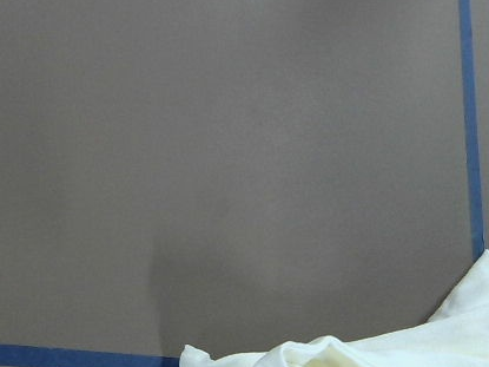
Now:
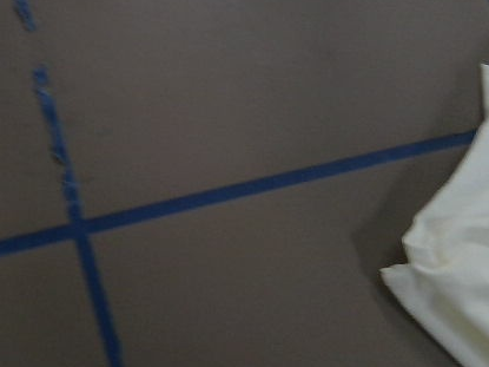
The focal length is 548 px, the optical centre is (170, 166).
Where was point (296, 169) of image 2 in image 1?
[89, 354]
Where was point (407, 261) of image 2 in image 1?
out of view
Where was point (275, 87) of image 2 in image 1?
[115, 227]
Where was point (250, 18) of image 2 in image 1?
[128, 119]
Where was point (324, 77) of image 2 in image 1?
[192, 235]
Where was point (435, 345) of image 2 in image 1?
out of view
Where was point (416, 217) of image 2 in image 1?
out of view
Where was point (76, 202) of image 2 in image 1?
out of view
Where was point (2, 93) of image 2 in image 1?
out of view
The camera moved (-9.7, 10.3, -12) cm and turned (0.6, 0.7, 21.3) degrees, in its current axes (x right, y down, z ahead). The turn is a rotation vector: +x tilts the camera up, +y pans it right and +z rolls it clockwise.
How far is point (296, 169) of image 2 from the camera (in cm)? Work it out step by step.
In image 1: (89, 354)
Lens distortion: small
Corrected for the turn = (89, 354) rotated by (-0.6, -0.7, -21.3) degrees = (157, 378)
Parallax in y = 378 − 169 = 209 px
Pixels from centre = 378 − 166 = 212 px
Depth = (focal length × move down − pixels from centre × move ahead) ÷ parallax = (548 × 10.3 − 212 × (-12)) ÷ 209 = (5644.4 − (-2544)) ÷ 209 = 8188.4 ÷ 209 = 39.2 cm
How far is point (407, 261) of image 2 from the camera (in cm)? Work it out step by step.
In image 1: out of view, so can't triangulate
Depth ≈ 38.6 cm
